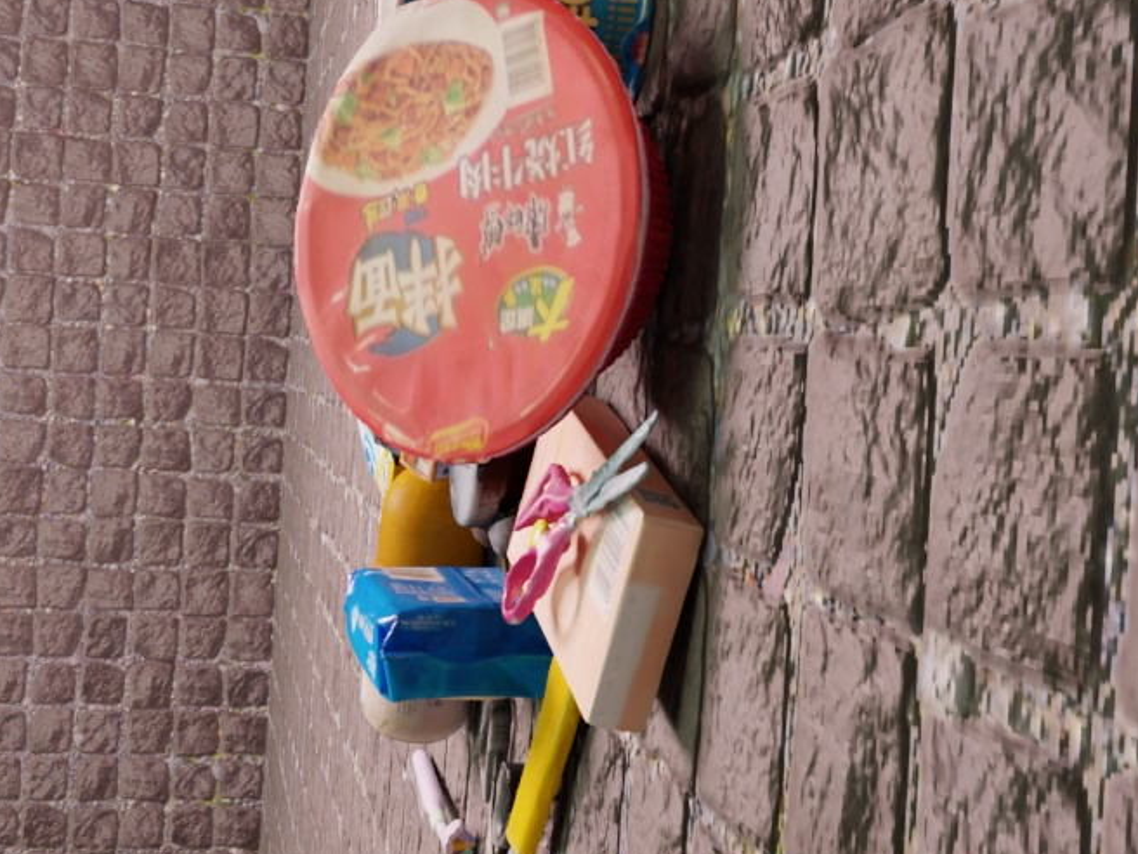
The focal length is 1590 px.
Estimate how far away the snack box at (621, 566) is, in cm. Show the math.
Edge pixels: (587, 398), (636, 733)
True span ≈ 13.7 cm
Span in pixels = √((636 − 587)² + (733 − 398)²) = 339 px
Depth = focal length × true span / span in pixels = 1590 × 13.7 / 339 = 64.3 cm
